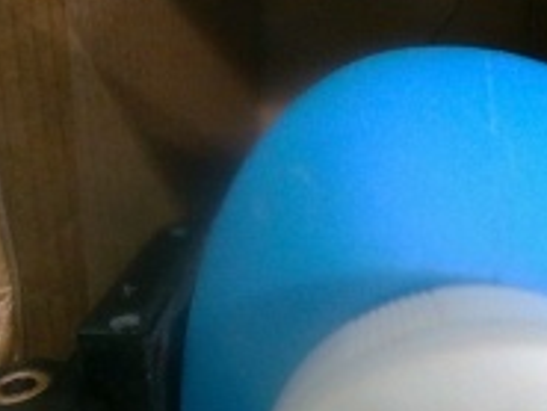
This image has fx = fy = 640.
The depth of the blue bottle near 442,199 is 6 centimetres.
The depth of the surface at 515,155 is 6 centimetres.
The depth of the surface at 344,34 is 21 centimetres.
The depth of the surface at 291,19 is 21 centimetres.
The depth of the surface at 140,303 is 7 centimetres.
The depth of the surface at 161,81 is 11 centimetres.
